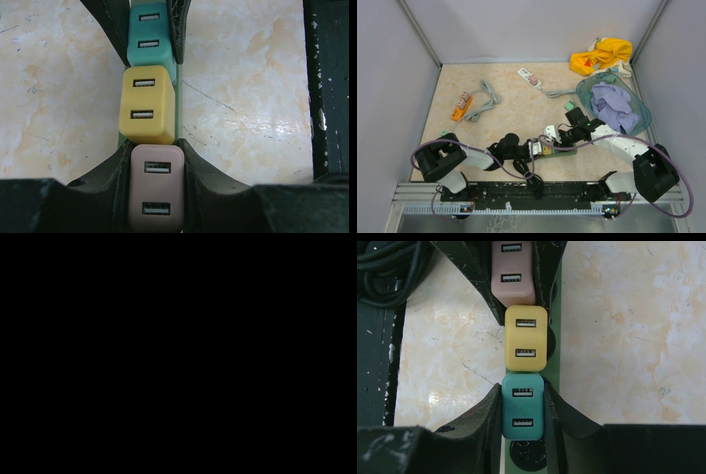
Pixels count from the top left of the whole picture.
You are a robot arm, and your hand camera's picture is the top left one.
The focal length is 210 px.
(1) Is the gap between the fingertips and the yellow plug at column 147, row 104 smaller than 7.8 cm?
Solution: Yep
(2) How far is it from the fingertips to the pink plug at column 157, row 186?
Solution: That's about 5.5 cm.
